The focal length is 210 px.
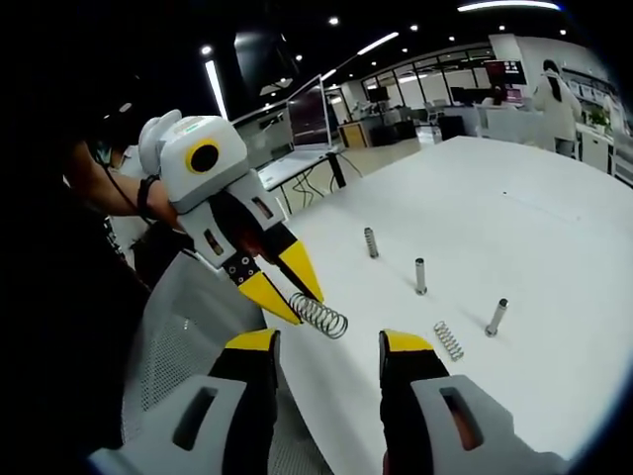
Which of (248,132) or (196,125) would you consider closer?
(196,125)

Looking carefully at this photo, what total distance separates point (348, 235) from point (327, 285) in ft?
0.480

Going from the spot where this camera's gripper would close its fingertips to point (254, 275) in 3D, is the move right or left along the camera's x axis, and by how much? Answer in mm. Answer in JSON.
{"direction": "left", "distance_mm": 53}

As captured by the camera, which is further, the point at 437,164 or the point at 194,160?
the point at 437,164

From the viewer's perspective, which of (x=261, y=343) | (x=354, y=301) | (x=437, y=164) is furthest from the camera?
(x=437, y=164)

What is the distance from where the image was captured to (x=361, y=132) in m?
4.694

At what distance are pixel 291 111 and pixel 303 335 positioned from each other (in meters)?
0.827

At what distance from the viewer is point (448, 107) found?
3424 millimetres

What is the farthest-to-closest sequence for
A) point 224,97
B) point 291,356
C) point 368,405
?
point 224,97 → point 291,356 → point 368,405

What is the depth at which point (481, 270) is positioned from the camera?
0.805 feet

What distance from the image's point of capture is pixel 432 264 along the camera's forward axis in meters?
0.297

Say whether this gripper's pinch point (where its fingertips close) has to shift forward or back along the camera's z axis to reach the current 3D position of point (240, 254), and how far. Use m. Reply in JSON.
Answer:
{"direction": "forward", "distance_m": 0.019}

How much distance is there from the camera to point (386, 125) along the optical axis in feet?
15.113

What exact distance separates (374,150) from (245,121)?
3.903m

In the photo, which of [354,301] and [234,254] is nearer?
[234,254]

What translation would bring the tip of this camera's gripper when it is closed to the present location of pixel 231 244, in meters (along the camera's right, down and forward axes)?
(-0.075, -0.059, 0.023)

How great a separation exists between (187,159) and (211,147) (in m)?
0.019

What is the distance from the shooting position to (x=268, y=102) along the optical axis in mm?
5119

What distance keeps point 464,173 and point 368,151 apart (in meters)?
4.482

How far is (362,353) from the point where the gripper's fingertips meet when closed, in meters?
0.130

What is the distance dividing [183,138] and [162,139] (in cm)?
2.8

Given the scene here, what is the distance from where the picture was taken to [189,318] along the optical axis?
0.246 meters

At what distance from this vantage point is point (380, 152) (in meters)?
4.125

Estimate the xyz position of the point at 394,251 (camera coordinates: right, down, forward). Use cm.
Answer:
(12.3, 1.8, 35.7)

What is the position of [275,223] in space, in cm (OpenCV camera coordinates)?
(-3.8, -1.5, 15.9)

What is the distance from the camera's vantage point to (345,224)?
0.502m

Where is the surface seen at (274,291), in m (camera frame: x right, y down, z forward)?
(-0.034, 0.034, 0.138)
